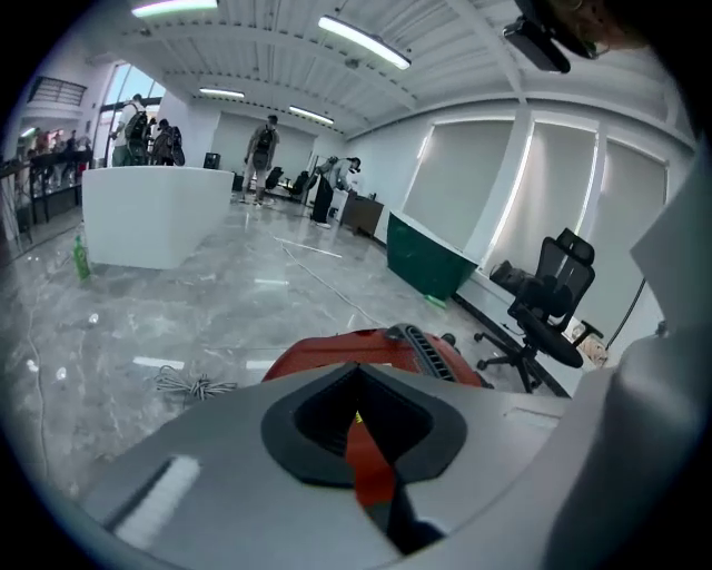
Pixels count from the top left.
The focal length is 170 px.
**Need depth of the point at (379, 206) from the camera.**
around 3.133m

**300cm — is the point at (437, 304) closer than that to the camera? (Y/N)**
Y

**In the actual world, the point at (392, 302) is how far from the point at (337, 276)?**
around 0.475m

